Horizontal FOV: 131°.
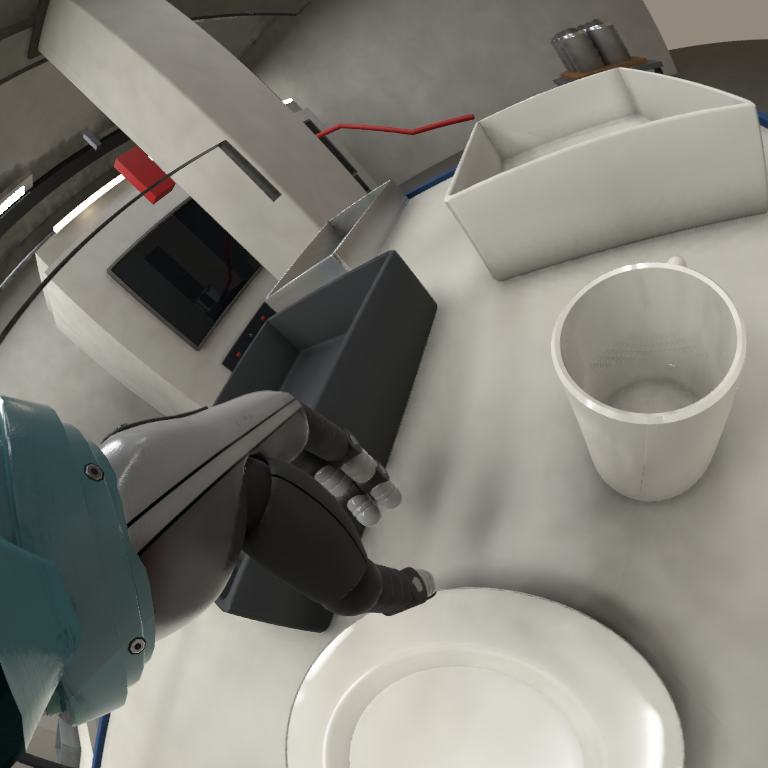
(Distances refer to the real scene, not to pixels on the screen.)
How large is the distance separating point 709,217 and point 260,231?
6.955 feet

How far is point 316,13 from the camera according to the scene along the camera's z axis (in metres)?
3.052

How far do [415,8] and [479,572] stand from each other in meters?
6.477

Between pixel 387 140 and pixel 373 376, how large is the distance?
6530mm

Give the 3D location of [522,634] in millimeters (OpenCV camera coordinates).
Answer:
(68, 123, 123)

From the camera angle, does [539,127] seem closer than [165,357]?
Yes

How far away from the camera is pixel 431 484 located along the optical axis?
242 mm

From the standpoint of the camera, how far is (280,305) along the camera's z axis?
71.9cm

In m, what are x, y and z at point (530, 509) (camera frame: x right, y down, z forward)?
(0.089, 0.076, 0.181)

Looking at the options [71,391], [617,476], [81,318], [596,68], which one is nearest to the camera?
[617,476]

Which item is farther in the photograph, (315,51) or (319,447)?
(315,51)

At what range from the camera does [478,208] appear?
27.5cm

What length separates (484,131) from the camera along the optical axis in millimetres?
514

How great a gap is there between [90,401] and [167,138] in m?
4.075

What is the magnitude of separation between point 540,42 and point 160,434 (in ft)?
20.627

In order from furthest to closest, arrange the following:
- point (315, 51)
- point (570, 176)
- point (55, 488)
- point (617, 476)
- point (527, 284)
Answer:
point (315, 51), point (527, 284), point (570, 176), point (617, 476), point (55, 488)

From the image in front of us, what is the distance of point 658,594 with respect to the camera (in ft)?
0.335

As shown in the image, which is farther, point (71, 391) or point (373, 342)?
point (71, 391)

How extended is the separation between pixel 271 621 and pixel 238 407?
0.174 m

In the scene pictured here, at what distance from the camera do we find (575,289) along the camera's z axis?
26.1 cm

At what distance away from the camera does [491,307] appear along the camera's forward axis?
0.323 m

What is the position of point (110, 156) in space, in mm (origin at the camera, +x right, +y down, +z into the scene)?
(-4680, -3893, 3420)

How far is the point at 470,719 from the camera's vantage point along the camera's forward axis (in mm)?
111
